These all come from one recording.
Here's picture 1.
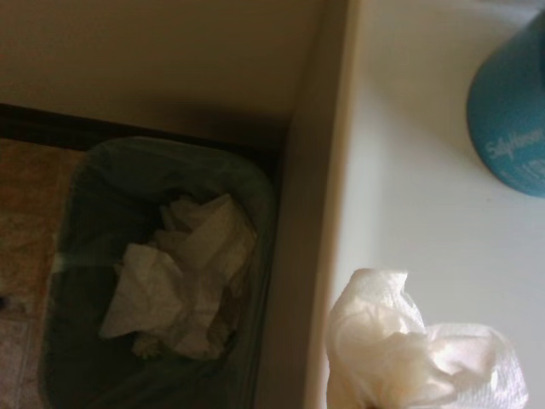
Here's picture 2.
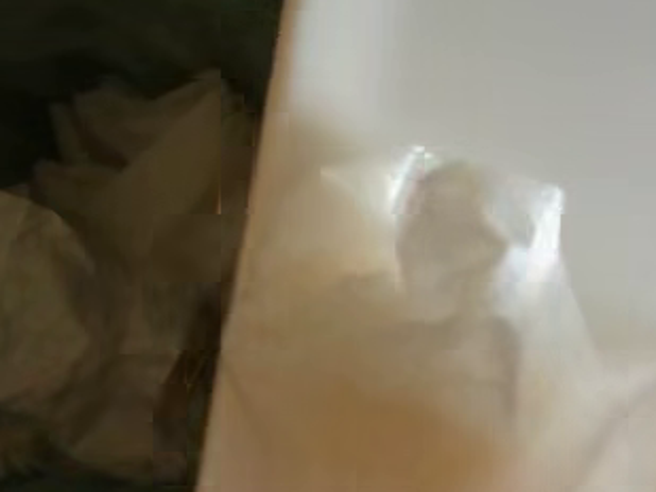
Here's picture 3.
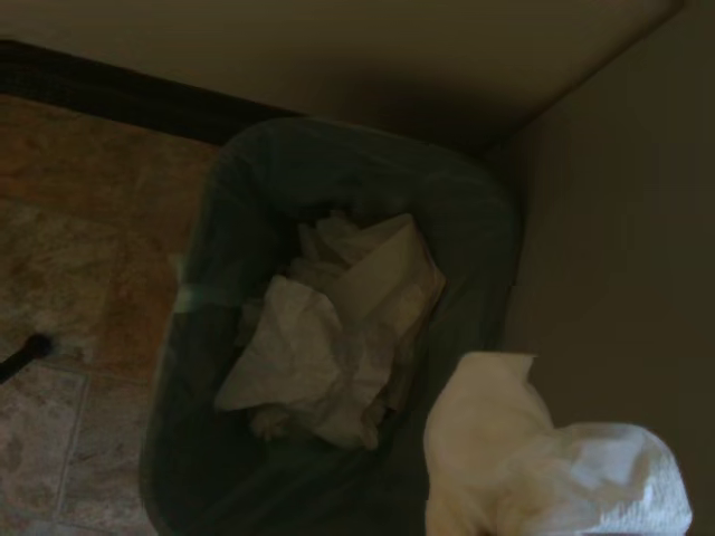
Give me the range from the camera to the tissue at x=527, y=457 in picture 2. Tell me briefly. Looks like 16.1 centimeters.
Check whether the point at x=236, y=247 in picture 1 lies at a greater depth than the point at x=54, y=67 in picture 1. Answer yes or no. yes
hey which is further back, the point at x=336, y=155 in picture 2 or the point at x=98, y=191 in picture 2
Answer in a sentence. I think the point at x=98, y=191 in picture 2.
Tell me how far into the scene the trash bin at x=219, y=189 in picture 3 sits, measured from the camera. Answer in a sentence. The camera is 55.6 centimeters from the trash bin at x=219, y=189 in picture 3.
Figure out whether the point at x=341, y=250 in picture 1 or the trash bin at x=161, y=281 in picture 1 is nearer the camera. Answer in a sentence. Pretty sure it's the point at x=341, y=250 in picture 1.
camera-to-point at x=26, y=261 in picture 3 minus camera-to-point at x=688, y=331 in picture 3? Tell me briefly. 57.7 centimeters farther.
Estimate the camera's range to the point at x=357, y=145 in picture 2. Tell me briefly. 19.1 centimeters, roughly.
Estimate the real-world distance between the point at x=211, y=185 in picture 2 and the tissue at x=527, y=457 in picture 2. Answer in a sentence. I'd say 66.9 centimeters.
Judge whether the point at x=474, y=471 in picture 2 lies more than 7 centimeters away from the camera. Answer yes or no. yes
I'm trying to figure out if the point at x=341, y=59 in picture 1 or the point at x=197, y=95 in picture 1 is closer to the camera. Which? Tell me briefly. The point at x=341, y=59 in picture 1.
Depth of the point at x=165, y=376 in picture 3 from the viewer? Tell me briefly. Roughly 54.5 centimeters.
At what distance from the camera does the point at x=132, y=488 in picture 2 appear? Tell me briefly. Looks like 83.7 centimeters.
